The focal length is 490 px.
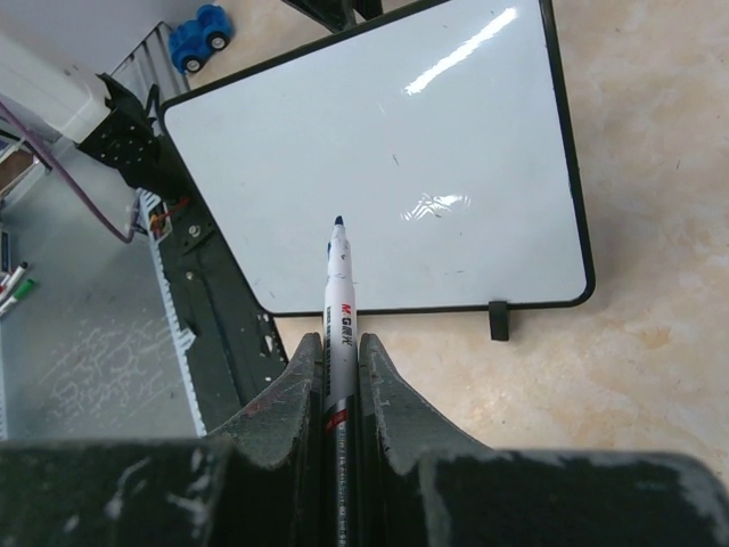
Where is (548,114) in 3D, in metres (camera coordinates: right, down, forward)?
(0.102, -0.088, 0.274)

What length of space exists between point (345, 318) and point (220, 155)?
0.932ft

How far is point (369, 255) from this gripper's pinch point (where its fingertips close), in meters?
0.237

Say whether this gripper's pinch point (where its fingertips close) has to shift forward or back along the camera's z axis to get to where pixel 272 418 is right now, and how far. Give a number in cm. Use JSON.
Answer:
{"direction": "back", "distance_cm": 6.8}

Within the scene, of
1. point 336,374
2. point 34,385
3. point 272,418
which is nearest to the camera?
point 272,418

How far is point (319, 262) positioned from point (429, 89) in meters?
0.171

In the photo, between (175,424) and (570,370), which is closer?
(570,370)

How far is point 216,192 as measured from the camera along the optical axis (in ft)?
1.347

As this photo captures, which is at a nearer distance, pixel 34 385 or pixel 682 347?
pixel 682 347

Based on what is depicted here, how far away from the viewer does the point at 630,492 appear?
32mm

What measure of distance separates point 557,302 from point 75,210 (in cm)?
70.7

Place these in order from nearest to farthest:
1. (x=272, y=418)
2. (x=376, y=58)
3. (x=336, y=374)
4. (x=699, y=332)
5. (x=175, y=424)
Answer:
(x=272, y=418)
(x=336, y=374)
(x=376, y=58)
(x=699, y=332)
(x=175, y=424)

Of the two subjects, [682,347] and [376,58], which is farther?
[682,347]

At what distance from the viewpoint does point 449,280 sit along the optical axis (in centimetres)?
36.7

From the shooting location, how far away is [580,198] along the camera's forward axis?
294 mm

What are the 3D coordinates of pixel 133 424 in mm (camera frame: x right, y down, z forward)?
(-264, 173, 557)

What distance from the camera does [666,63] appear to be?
37.4 centimetres

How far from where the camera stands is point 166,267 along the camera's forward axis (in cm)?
59.6

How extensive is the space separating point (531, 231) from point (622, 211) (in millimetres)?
97

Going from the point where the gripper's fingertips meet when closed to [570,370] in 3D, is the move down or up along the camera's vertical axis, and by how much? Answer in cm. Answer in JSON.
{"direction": "down", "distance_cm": 4.9}

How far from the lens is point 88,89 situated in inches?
18.38

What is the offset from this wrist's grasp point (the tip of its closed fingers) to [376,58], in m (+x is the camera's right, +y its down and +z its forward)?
(0.012, -0.150, 0.146)

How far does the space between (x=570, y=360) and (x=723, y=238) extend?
12.9cm

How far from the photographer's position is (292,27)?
60.3 cm

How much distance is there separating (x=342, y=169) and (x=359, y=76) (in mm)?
66

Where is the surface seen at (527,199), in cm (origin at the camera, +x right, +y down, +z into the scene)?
(10.1, -4.6, 30.7)

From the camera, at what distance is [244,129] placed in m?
0.362
